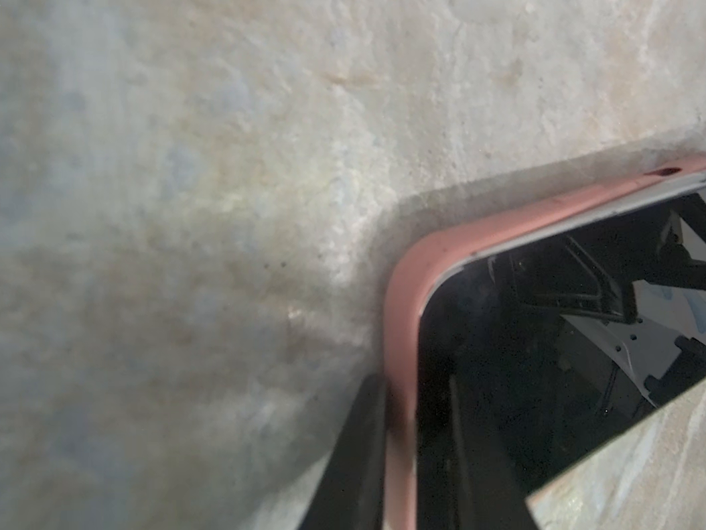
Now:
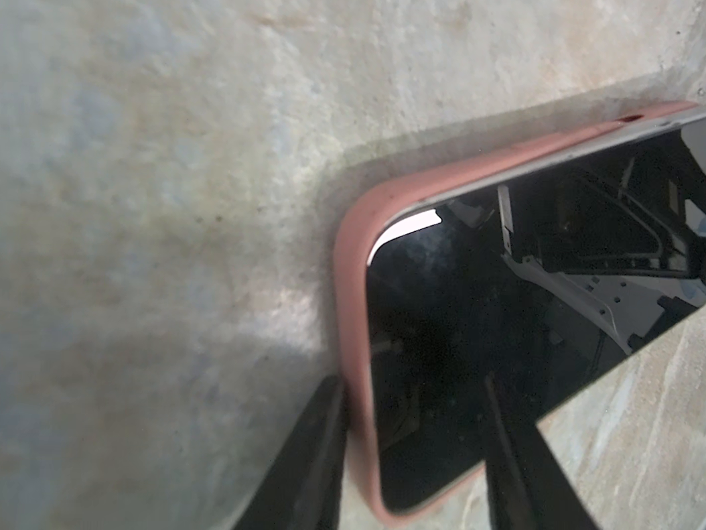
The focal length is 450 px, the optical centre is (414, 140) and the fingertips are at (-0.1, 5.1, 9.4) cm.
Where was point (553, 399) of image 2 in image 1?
[582, 449]
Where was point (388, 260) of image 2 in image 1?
[440, 311]
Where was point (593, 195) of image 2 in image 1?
[623, 244]
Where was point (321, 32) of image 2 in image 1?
[385, 89]
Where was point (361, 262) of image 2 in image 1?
[415, 312]
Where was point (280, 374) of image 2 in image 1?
[327, 414]
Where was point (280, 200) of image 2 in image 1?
[339, 247]
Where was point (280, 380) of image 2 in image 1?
[326, 419]
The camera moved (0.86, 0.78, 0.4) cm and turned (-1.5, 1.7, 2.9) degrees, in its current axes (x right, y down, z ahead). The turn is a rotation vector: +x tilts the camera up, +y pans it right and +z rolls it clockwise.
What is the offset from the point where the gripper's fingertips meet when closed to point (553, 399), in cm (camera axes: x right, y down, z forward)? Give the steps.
In image 1: (582, 449)
Lens distortion: small
Corrected for the turn = (582, 449) rotated by (1.5, -1.7, -2.9) degrees = (579, 421)
Disparity in x = 579 - 553 = 26 px
Pixels from centre = 579 - 414 = 165 px
Depth = (focal length * move right - pixels from centre * move ahead) / disparity = (450 * 0.86 - 165 * 0.4) / 26 = (387 - 66) / 26 = 321 / 26 = 12.3 cm
Right of the camera ~ 3.8 cm
Down from the camera ~ 6.6 cm
Offset = (right, down, depth) - fingertips = (3.8, 6.6, 12.3) - (-0.1, 5.1, 9.4) = (3.9, 1.5, 2.9) cm
Would the fingertips close on that exact spot? no
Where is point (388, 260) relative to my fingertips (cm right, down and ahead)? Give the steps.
In image 1: (440, 311)
Lens distortion: small
Corrected for the turn = (440, 311) rotated by (1.5, -1.7, -2.9) degrees = (435, 296)
Disparity in x = 435 - 388 = 47 px
Pixels from centre = 435 - 414 = 21 px
Depth = (focal length * move right - pixels from centre * move ahead) / disparity = (450 * 0.86 - 21 * 0.4) / 47 = (387 - 8.4) / 47 = 378.6 / 47 = 8.1 cm
Right of the camera ~ -0.5 cm
Down from the camera ~ 2.0 cm
Offset = (right, down, depth) - fingertips = (-0.5, 2.0, 8.1) - (-0.1, 5.1, 9.4) = (-0.4, -3.1, -1.3) cm
Would the fingertips close on that exact spot? no
